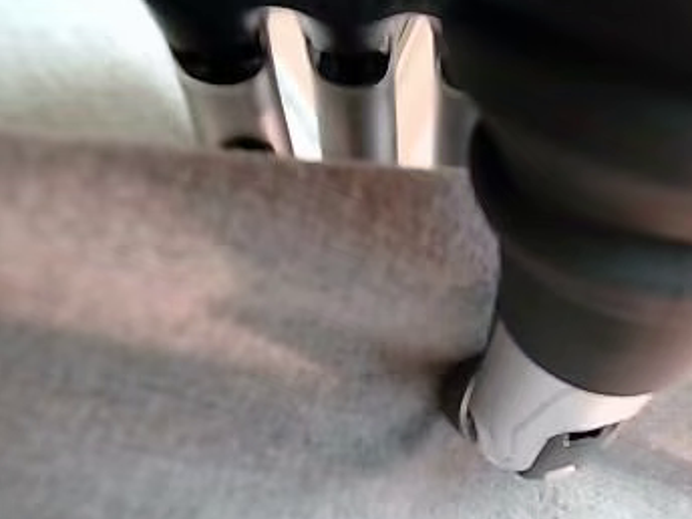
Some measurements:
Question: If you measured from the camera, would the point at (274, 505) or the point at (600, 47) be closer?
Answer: It looks like the point at (600, 47) is nearer.

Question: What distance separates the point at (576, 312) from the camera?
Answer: Its depth is about 7.0 cm.

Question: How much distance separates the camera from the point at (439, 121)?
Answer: Somewhere near 12.3 cm.

